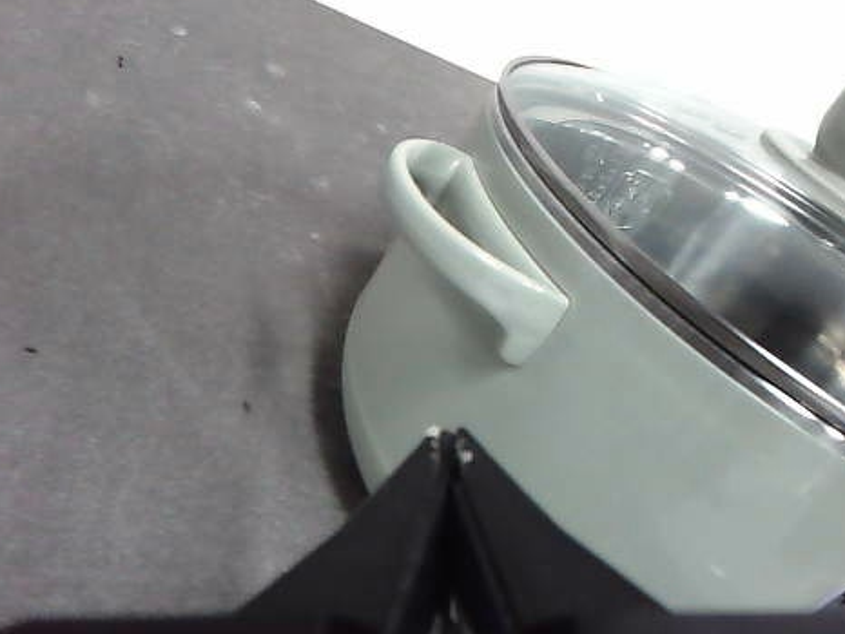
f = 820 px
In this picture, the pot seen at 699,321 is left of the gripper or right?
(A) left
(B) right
(B)
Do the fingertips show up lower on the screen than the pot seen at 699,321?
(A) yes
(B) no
(A)
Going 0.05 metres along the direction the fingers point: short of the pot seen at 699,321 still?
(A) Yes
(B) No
(A)
